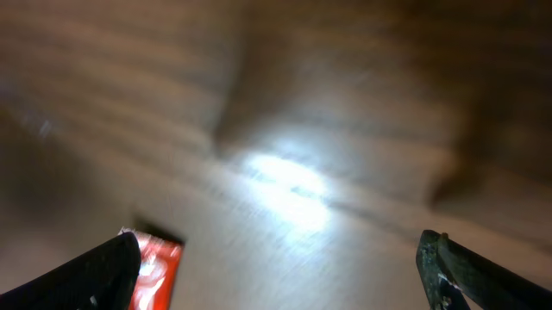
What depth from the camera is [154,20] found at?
0.101 metres

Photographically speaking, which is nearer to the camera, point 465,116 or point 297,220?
point 465,116

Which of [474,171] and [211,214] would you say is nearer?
[474,171]

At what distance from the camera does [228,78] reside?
0.104 m

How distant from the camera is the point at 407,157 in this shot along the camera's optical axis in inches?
3.91

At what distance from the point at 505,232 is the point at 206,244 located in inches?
5.23

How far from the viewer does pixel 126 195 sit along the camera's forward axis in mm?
151

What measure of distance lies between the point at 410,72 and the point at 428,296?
0.072 metres

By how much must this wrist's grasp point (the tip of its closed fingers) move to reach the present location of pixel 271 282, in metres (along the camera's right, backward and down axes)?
(-0.001, -0.057, 0.035)

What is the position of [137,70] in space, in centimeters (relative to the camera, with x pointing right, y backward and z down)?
(-5.5, -11.3, -3.4)

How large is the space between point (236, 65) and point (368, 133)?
0.174 ft

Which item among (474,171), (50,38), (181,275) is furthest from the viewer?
(181,275)

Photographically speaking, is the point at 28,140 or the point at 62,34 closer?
the point at 62,34

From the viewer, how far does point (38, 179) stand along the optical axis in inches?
6.55

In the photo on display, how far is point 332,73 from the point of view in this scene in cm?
9.3

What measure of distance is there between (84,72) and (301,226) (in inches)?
4.61

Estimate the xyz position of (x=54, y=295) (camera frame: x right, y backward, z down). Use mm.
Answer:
(-48, -61, 32)

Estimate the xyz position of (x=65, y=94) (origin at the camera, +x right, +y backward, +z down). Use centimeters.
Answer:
(-9.7, -12.9, -2.8)

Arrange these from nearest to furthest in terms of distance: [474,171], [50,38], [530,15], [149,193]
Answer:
[530,15] < [474,171] < [50,38] < [149,193]

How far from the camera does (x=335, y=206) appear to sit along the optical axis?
11.7 centimetres

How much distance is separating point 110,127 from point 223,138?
0.058 metres

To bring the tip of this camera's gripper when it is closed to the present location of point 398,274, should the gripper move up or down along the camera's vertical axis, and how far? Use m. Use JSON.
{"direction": "down", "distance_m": 0.020}

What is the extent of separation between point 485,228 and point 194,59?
126mm

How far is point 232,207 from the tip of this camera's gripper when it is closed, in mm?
44

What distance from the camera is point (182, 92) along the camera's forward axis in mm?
112

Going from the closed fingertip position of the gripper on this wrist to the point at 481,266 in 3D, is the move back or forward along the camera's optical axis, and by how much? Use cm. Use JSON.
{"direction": "back", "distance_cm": 2.7}

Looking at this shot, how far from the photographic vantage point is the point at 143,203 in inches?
5.90
